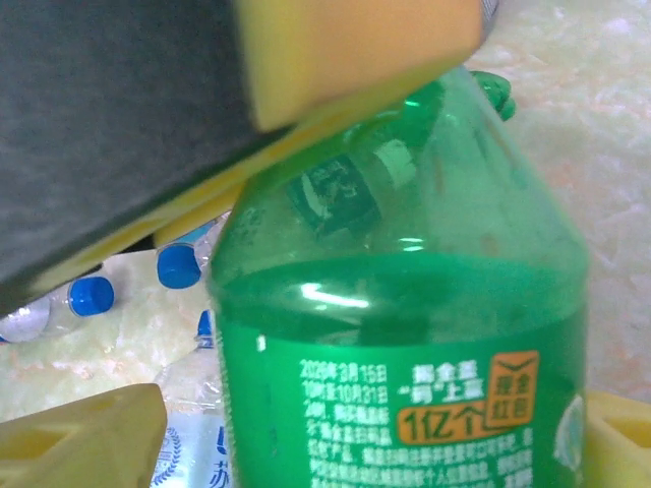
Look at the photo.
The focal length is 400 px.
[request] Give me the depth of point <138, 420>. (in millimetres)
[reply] 86mm.
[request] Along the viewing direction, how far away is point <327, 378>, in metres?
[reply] 0.052m.
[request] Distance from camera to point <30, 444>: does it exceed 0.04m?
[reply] Yes.
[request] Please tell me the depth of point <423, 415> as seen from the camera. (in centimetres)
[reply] 5.1cm.
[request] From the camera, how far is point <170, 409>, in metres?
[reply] 0.213m.
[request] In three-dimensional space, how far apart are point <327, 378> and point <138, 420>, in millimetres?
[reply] 57mm.
